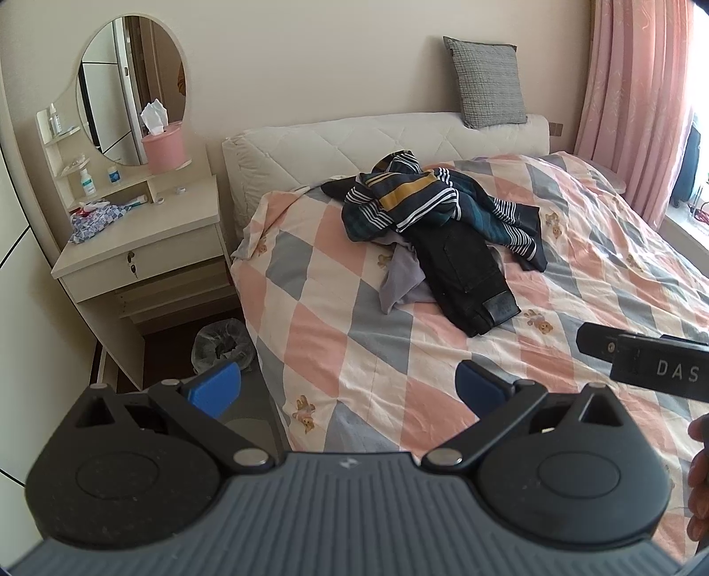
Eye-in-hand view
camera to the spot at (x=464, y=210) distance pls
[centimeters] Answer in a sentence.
From the lens, the spot at (x=464, y=210) is about 70.9 centimeters away.
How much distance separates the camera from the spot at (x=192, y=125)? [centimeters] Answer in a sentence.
The spot at (x=192, y=125) is at a depth of 94.0 centimeters.
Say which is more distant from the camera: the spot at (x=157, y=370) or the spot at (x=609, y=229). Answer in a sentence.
Between the spot at (x=609, y=229) and the spot at (x=157, y=370), the one that lies farther from the camera is the spot at (x=157, y=370).
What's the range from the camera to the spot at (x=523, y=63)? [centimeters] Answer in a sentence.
The spot at (x=523, y=63) lies at roughly 123.8 centimeters from the camera.
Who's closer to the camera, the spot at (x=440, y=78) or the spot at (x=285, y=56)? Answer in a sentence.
Of the spot at (x=440, y=78) and the spot at (x=285, y=56), nearest the camera position is the spot at (x=285, y=56).
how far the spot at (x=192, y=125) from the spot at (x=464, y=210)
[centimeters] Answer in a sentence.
A straight line from the spot at (x=192, y=125) to the spot at (x=464, y=210) would be 91.2 centimeters long.
